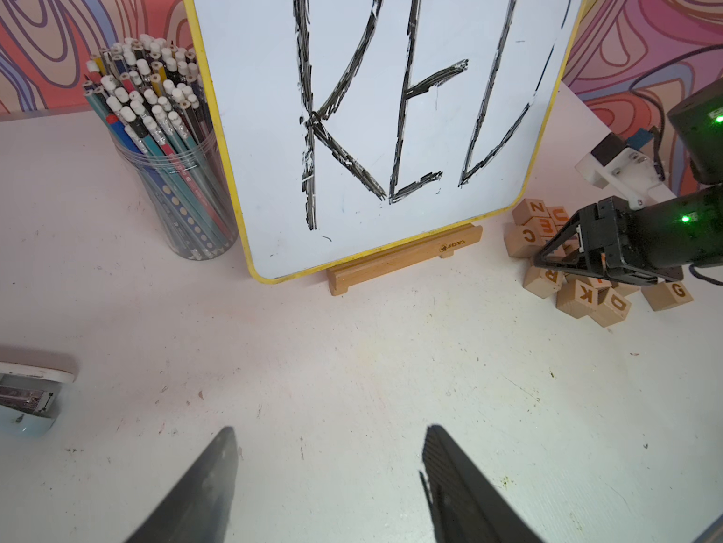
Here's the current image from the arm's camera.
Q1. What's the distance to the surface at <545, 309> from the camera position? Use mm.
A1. It's 426 mm away.

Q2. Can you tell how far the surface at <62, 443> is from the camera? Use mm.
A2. The surface at <62, 443> sits about 245 mm away.

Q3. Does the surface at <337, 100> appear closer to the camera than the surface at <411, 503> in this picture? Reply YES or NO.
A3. YES

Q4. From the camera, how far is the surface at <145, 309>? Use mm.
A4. Somewhere near 307 mm.

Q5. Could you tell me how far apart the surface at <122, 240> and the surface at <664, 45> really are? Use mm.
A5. Straight line: 917 mm.

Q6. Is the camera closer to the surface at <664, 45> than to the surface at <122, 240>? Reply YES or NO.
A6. NO

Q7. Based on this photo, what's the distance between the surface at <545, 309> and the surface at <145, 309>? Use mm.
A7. About 472 mm apart.

